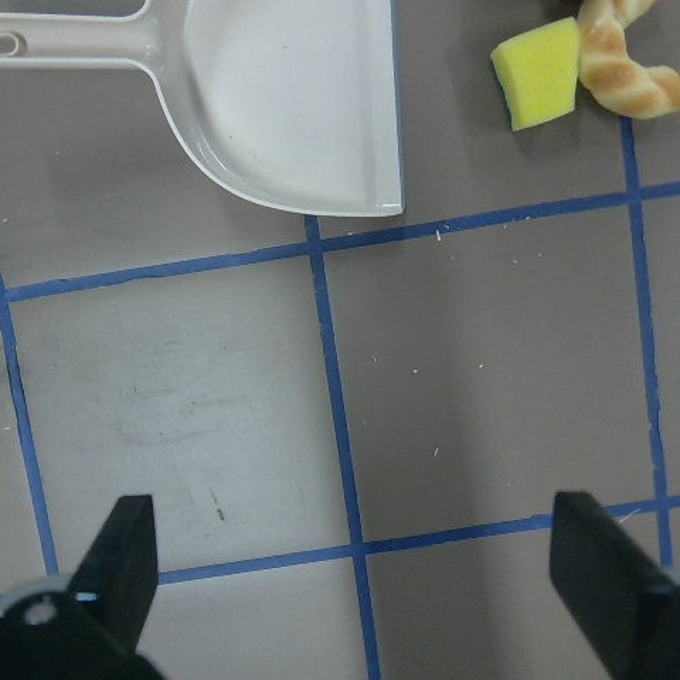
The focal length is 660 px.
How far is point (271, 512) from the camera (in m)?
0.52
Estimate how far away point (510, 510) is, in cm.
52.1
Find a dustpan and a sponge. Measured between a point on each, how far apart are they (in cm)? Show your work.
Dustpan: pixel (276, 88), depth: about 48.2 cm
Sponge: pixel (536, 63), depth: about 45.8 cm
Gap in the image plane: about 18.1 cm
Depth gap = 48.2 - 45.8 = 2.4 cm
Total distance = sqrt(gap in the image plane^2 + depth gap^2) = sqrt(18.1^2 + 2.4^2) = 18.3 cm
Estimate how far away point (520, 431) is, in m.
0.51
